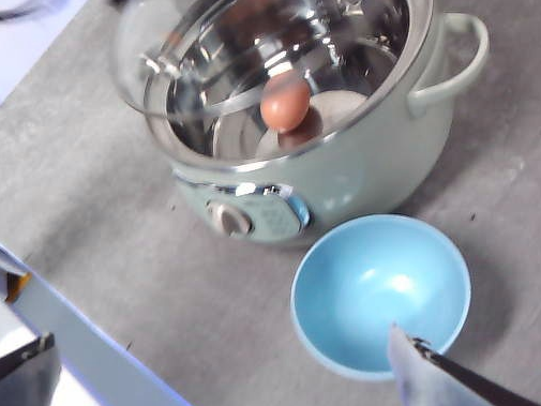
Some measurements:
Vertically, in the tool's frame, how far is it from the tool tip's line to the brown egg at <286, 91>? (Unit: centimeters)
up 5.2
Is the brown egg at <286, 91> located at the right of the gripper, in this picture? Answer yes or no.
yes
Going 20cm along the direction the fingers point: short of the brown egg at <286, 91> still? Answer yes or no.
yes
Give me the range from the camera to the bowl at <381, 271>. (Unit: centimeters) Leave out the unit.
38.5
